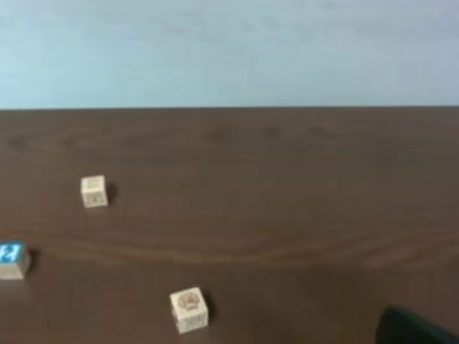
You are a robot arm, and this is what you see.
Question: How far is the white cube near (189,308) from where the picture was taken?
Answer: 39.2 cm

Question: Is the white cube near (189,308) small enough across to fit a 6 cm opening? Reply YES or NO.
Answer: YES

